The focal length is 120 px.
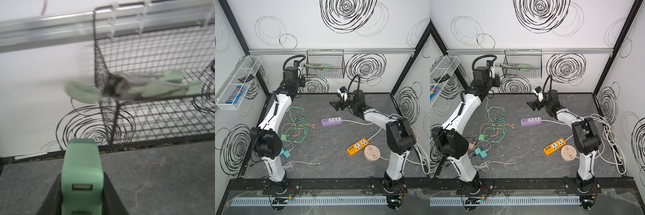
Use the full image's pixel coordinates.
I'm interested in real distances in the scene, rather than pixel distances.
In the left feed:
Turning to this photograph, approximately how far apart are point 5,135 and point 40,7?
1.371 ft

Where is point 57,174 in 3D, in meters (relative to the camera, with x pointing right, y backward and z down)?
(-0.184, -0.405, 0.229)

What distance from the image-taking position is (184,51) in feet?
1.032

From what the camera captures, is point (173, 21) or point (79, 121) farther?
point (79, 121)

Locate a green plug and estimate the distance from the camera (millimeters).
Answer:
(82,163), 73 millimeters

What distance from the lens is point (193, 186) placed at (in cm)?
44.1

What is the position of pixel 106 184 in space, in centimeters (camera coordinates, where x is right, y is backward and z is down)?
(-0.1, -7.7, 4.6)

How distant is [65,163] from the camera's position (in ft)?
0.238

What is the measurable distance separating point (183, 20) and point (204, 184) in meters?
0.456

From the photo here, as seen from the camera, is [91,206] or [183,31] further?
[183,31]

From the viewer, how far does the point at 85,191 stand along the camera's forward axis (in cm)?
6.9

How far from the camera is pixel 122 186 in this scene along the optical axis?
411 mm

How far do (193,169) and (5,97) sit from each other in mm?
644

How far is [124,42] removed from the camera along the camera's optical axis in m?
0.242

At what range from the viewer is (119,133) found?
507 millimetres

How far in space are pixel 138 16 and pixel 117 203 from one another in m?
0.235

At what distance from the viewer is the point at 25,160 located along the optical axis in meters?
0.438

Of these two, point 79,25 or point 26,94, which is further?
point 26,94
